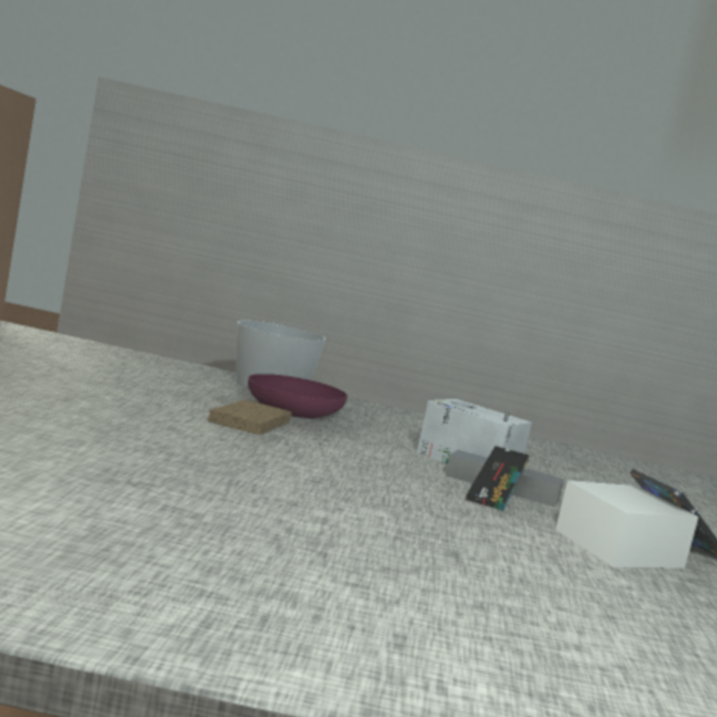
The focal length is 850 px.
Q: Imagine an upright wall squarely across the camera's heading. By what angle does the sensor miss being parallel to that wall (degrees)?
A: Roughly 8 degrees.
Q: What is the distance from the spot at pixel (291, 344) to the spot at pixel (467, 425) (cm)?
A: Roughly 30.4 cm.
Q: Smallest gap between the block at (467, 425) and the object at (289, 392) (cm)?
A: Roughly 12.3 cm.
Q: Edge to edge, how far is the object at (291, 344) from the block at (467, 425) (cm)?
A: Roughly 23.3 cm.
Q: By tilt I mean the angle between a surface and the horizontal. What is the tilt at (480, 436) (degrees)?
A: Roughly 90 degrees.
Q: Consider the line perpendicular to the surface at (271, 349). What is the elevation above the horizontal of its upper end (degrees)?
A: Roughly 8 degrees.
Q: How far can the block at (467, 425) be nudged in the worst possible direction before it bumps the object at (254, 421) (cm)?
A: Roughly 15.8 cm.
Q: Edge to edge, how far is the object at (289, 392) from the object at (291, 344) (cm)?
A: Roughly 1.2 cm.
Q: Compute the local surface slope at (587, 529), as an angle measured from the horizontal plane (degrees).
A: Roughly 90 degrees.
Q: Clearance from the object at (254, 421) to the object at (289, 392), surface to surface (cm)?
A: Roughly 1.2 cm.
